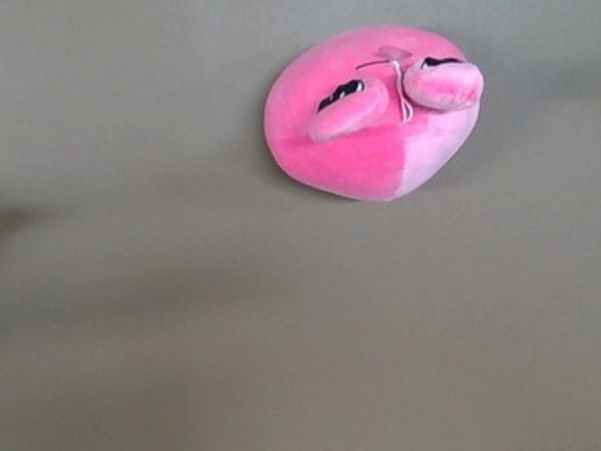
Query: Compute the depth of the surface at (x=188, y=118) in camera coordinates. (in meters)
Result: 0.649 meters
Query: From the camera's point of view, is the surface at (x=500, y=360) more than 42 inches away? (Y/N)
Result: N
